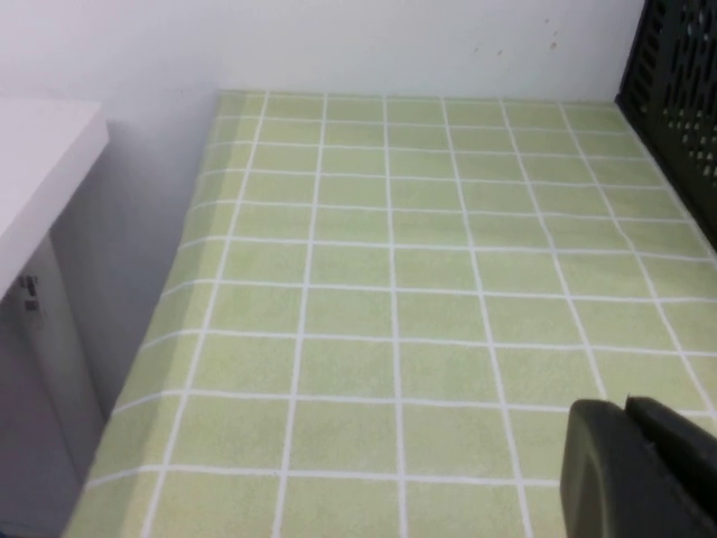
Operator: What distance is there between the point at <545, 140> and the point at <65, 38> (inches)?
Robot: roughly 14.9 inches
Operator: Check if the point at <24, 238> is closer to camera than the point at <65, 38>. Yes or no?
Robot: yes
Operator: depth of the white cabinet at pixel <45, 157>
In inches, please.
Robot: roughly 18.8 inches
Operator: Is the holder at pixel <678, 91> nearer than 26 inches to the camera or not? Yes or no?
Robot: yes
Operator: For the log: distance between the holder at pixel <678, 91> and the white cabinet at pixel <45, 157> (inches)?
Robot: roughly 17.4 inches
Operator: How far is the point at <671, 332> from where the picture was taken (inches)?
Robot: roughly 14.0 inches
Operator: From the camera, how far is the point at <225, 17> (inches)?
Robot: roughly 20.8 inches
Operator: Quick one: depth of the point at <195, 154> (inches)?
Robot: roughly 23.4 inches
